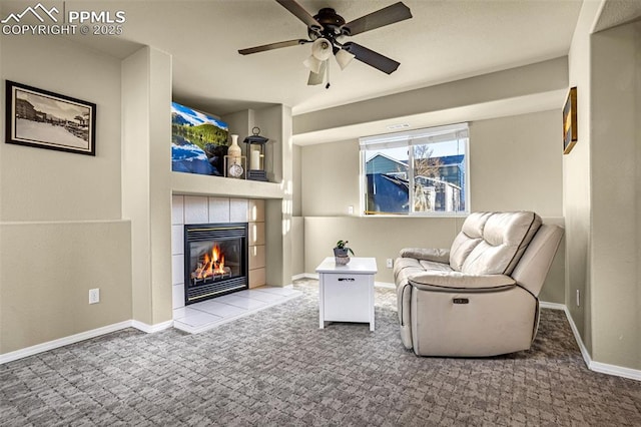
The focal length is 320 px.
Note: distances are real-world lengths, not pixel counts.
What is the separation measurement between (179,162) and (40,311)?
5.79 feet

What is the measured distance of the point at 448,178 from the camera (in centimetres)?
424

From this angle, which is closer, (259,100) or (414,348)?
(414,348)

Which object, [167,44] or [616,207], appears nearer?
[616,207]

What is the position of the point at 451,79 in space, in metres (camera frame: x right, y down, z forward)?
(1.44, -1.48, 3.54)

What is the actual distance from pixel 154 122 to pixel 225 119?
1.91 meters

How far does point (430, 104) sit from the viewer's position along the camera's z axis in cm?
368

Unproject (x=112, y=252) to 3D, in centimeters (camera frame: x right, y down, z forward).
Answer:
(-182, 34, 282)

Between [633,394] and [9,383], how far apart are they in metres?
3.65

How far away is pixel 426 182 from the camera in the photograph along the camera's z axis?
4402 mm

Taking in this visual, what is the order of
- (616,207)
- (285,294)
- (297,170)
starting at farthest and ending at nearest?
(297,170)
(285,294)
(616,207)

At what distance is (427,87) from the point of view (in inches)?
146

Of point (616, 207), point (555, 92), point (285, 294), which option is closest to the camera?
point (616, 207)

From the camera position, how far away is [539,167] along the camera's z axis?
12.0ft

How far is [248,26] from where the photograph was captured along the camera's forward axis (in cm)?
248

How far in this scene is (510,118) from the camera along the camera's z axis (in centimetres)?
380

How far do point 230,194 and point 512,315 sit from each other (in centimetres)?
288

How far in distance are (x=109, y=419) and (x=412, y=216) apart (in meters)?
3.81

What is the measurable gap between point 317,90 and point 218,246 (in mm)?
2267

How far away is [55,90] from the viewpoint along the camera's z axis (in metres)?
2.57

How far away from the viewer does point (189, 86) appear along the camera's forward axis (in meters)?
3.59

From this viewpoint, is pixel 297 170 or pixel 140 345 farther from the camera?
pixel 297 170

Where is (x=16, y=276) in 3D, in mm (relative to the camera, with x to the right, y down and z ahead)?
(-2168, 446, 2287)
